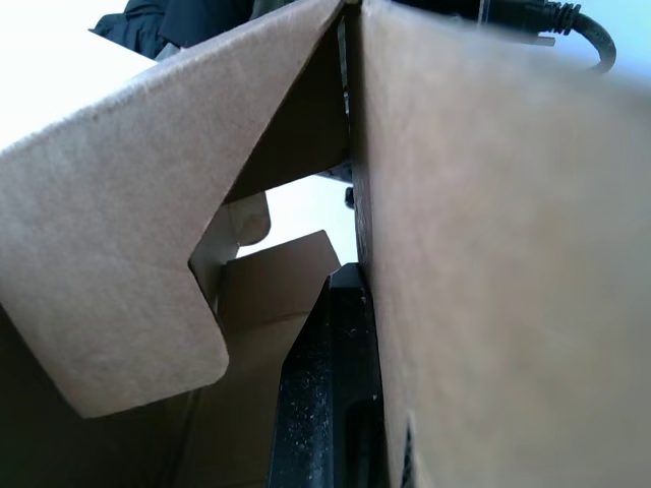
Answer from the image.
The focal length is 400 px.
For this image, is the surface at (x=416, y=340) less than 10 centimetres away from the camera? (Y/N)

Y

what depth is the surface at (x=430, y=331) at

6 centimetres

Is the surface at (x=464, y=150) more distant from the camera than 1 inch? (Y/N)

Y

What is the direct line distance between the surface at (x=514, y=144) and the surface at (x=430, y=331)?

3 centimetres

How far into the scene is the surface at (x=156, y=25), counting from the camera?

80 centimetres

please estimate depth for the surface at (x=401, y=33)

6 centimetres

